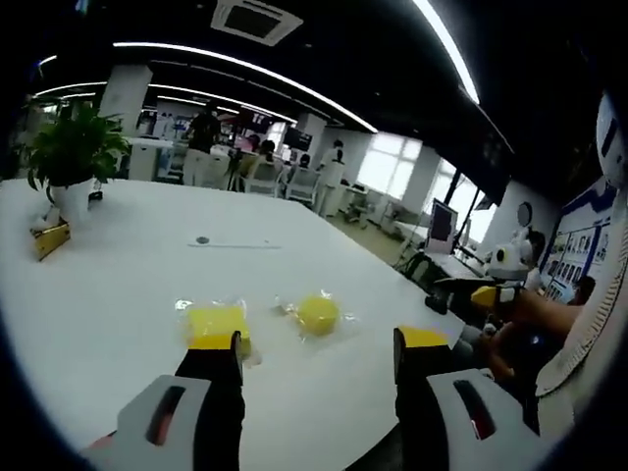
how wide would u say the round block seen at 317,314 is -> For the round block seen at 317,314, the width is 3.2 inches.
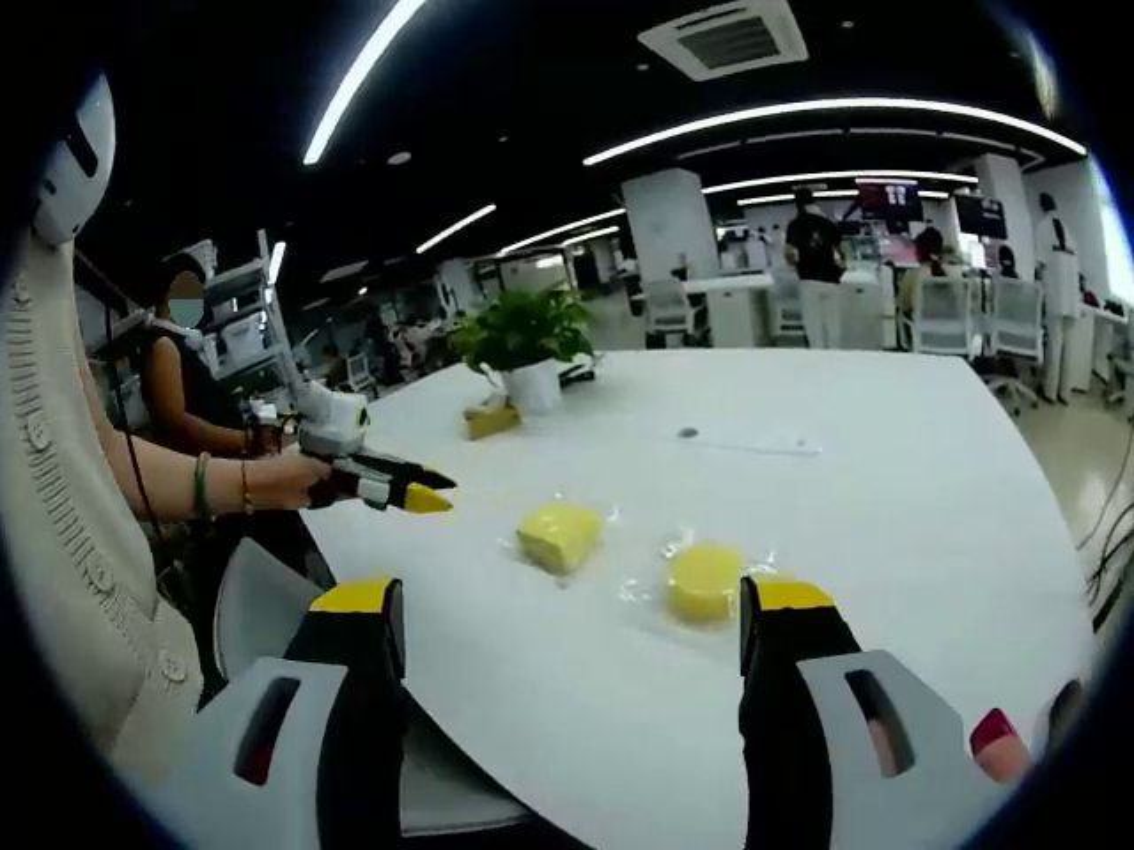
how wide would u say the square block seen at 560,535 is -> For the square block seen at 560,535, the width is 3.7 inches.
